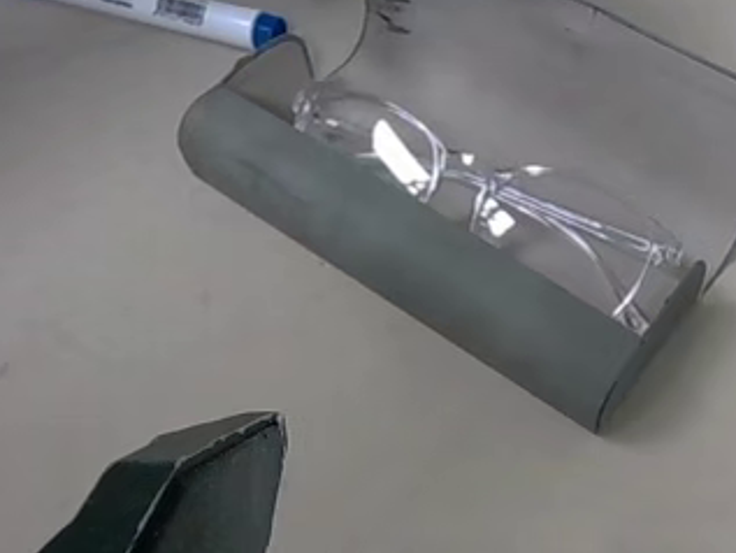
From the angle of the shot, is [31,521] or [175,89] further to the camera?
[175,89]

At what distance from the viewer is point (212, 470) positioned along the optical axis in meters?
0.085

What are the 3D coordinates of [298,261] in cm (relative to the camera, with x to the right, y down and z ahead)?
(-1.9, -0.4, 26.6)

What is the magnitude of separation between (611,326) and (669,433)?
0.035 meters

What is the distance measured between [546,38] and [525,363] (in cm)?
10.9

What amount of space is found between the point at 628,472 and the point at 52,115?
0.690 ft

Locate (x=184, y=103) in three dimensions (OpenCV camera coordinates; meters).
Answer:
(-0.058, -0.055, 0.307)

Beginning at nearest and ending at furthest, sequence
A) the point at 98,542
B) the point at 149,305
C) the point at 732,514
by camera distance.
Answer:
the point at 98,542, the point at 732,514, the point at 149,305

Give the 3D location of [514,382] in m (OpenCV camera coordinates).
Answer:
(0.039, 0.028, 0.238)

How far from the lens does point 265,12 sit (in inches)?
12.41

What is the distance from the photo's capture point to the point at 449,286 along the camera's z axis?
231 mm

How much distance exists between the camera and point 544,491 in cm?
22.1

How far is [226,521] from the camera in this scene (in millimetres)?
87

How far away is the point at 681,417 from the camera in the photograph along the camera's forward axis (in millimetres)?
228

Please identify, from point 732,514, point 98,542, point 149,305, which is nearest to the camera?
point 98,542

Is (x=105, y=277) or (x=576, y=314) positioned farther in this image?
(x=105, y=277)

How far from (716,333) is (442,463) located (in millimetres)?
84

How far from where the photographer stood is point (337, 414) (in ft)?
0.776

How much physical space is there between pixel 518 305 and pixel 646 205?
66 millimetres

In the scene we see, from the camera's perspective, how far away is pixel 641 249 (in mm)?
254

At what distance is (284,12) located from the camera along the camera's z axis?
33.0 cm

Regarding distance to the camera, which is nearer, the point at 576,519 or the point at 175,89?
the point at 576,519
